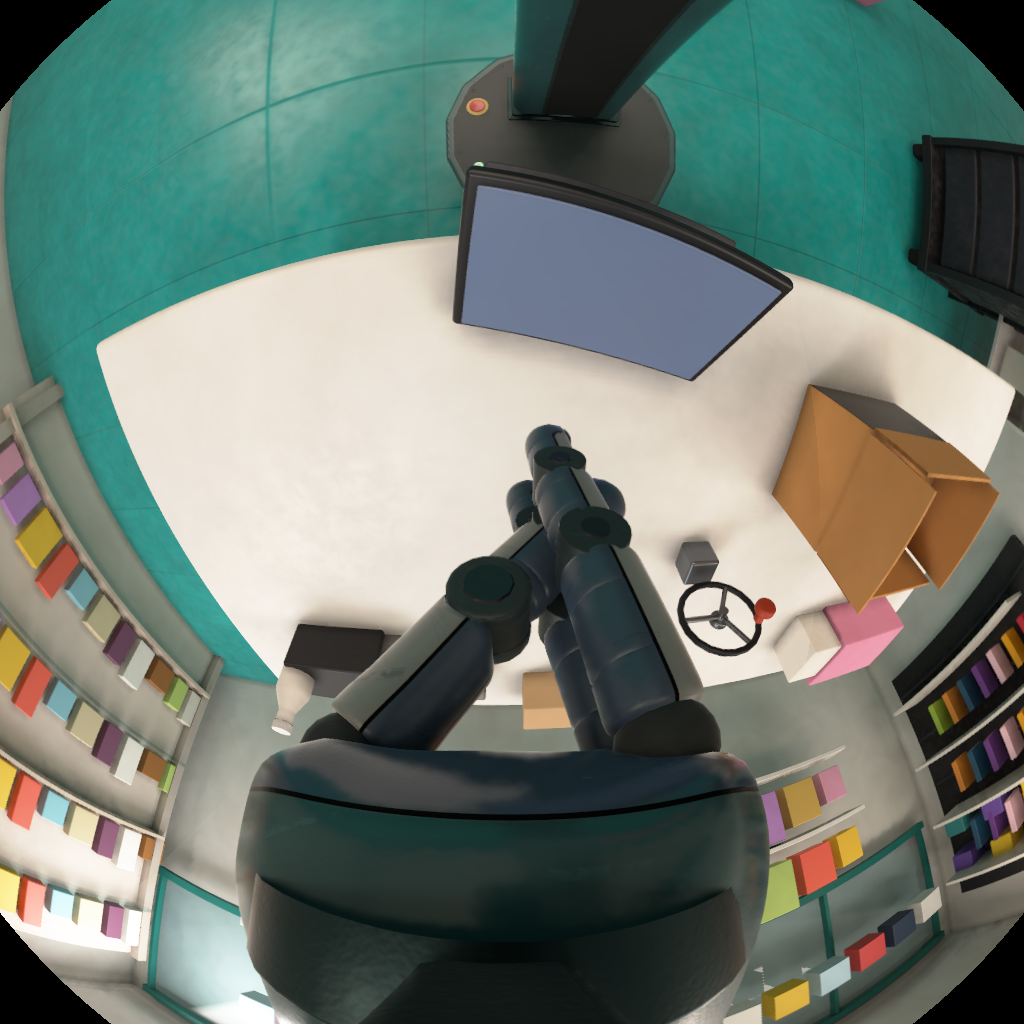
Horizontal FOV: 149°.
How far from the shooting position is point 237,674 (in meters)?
2.535

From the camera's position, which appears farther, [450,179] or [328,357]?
[450,179]

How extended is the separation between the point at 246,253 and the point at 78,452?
168.6 centimetres

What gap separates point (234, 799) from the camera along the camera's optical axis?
5.731ft

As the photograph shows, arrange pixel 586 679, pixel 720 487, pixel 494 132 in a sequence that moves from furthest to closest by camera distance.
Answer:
pixel 494 132
pixel 720 487
pixel 586 679

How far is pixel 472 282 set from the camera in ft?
0.927

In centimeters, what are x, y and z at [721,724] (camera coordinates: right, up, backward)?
(153.1, -155.3, -228.9)

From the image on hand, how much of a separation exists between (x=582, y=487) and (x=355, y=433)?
16.56 inches

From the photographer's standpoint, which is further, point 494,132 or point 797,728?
point 797,728

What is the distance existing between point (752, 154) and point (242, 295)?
1383mm

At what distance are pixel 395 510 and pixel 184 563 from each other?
7.041 ft

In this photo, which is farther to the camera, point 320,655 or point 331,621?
point 331,621

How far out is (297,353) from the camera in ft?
1.234

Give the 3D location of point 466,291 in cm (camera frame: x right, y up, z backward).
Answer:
(-3.8, 18.6, -29.4)

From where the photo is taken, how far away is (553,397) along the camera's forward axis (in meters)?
0.421

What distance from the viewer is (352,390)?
409 millimetres

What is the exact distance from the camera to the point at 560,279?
26.9 centimetres

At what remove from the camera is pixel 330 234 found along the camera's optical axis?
0.866 m

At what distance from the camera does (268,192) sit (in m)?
0.744

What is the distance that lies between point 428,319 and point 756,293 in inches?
12.17

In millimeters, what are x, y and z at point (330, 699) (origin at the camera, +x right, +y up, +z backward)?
(-1380, -1426, -2528)

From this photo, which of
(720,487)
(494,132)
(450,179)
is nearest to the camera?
(720,487)

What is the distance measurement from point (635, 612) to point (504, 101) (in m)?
1.011
